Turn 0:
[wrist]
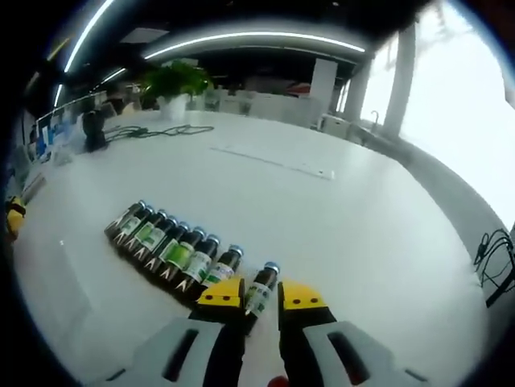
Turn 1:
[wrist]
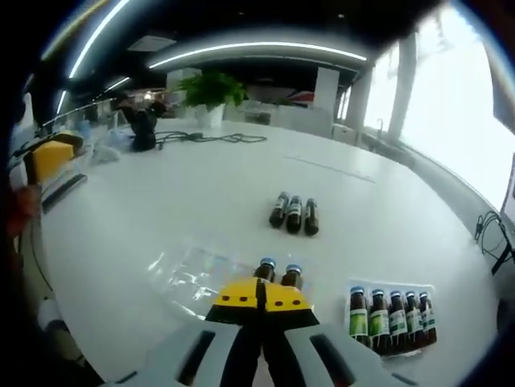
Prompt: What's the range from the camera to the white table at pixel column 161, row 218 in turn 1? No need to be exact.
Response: I'd estimate 20cm.

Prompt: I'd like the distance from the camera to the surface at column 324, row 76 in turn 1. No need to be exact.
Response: I'd estimate 394cm.

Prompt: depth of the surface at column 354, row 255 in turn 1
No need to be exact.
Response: Somewhere near 18cm.

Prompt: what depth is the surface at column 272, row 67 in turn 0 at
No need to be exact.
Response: 392cm.

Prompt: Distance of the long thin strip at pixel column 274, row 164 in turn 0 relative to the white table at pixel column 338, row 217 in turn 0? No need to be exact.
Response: approx 19cm

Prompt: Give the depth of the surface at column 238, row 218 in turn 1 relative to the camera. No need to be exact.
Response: That's 22cm.

